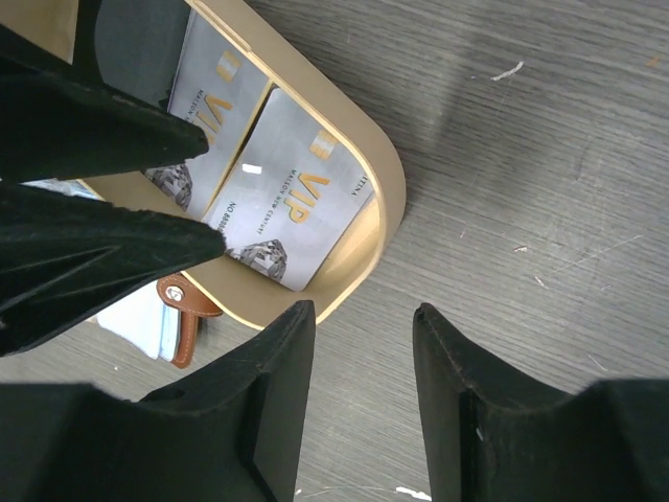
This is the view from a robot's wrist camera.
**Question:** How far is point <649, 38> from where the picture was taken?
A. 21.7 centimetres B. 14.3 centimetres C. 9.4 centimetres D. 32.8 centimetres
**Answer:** B

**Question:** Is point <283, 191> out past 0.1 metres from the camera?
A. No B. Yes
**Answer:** B

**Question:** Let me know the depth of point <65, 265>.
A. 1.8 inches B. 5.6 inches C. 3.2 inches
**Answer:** B

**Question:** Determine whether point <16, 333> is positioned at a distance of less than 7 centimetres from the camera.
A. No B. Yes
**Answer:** A

